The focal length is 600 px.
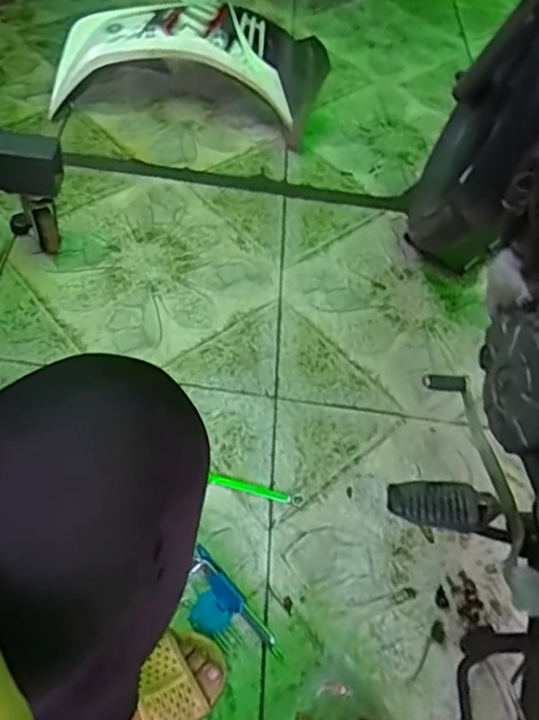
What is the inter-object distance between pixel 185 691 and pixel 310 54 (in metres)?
1.195

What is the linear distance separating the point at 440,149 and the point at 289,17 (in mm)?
744

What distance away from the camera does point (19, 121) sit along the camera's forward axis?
1289 mm

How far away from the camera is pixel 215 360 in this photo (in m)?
1.001

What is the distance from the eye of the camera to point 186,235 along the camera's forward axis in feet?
3.779

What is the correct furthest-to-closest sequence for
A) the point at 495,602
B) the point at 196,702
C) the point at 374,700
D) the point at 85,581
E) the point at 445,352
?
1. the point at 445,352
2. the point at 495,602
3. the point at 374,700
4. the point at 196,702
5. the point at 85,581

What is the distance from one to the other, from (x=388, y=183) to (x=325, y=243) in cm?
26.1

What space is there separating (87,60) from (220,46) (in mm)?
292

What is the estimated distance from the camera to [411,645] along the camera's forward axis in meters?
0.807

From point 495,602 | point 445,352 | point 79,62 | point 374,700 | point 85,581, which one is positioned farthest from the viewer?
point 79,62

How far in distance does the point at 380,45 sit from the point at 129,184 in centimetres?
90.4

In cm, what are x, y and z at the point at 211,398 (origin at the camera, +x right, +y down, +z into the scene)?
(-9.5, 6.0, 95.8)

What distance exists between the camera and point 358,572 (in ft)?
2.776

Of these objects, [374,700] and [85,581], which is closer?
[85,581]

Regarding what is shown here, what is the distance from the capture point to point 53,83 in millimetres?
1271

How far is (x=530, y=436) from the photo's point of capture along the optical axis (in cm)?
63.3

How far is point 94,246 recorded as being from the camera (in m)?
1.105

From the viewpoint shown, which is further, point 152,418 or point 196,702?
point 196,702

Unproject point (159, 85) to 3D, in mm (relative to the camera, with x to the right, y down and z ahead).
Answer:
(-261, -649, 1382)

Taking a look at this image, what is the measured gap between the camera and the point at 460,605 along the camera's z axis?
2.763ft

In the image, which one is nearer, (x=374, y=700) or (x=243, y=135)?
(x=374, y=700)

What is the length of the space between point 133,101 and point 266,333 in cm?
70.4

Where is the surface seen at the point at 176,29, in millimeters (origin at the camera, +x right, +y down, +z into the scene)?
(-208, -734, 1301)
